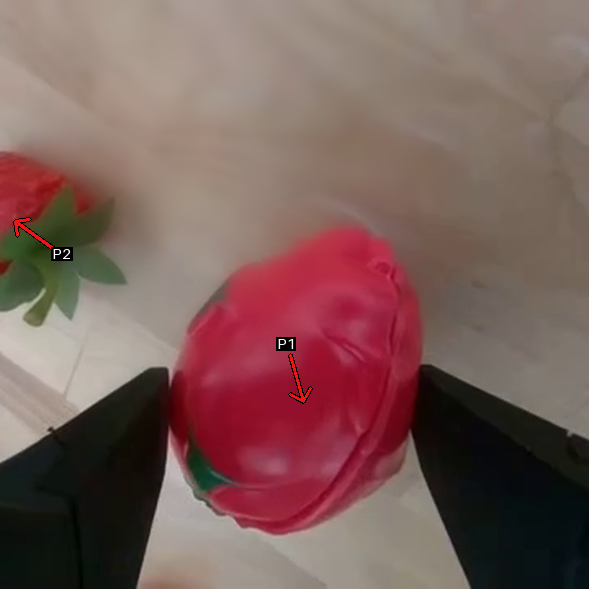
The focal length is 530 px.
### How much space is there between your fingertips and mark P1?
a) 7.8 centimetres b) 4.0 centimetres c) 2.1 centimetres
c)

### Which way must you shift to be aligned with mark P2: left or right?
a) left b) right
a)

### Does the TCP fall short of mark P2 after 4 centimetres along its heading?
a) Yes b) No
b)

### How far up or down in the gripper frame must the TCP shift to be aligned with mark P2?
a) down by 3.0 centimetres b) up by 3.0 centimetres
b)

